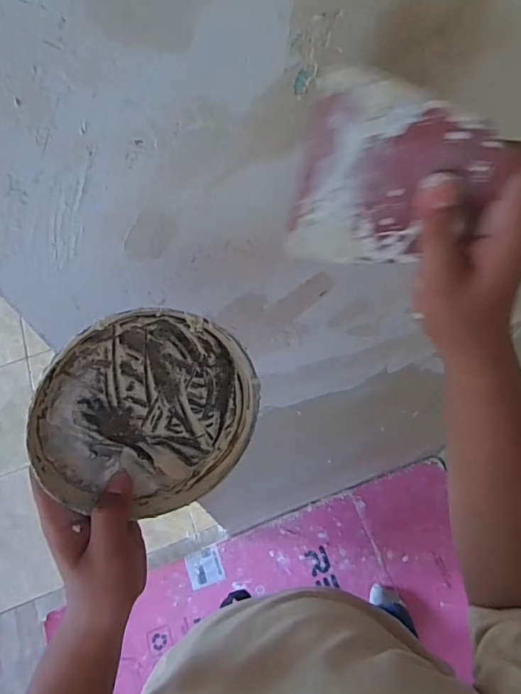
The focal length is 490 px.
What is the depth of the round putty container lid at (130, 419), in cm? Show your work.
Edge pixels: (28, 412), (258, 412)
Real size ≈ 15.6 cm
Size in pixels = 258 − 28 = 230 px
Distance = focal length × real size ÷ size in pixels = 490 × 15.6 ÷ 230 = 33.2 cm
